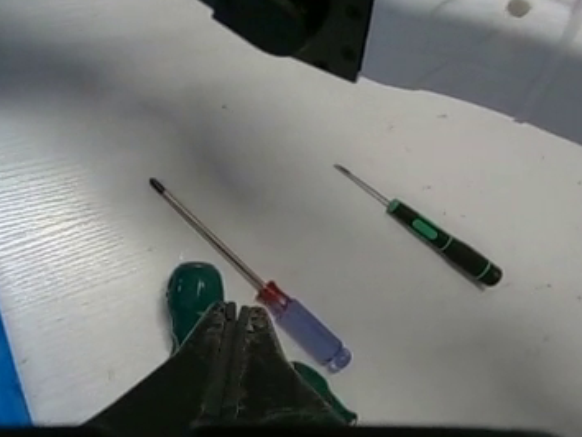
> With a horizontal ruler's zero at the left edge of the photo, which has the smaller reading, the blue-handled screwdriver seen at [309, 329] or the green-handled screwdriver seen at [189, 294]?
the green-handled screwdriver
> Someone directly behind the camera, looking where it looks, wants to face the green-handled screwdriver seen at [189, 294]. Should they turn right or left?
left
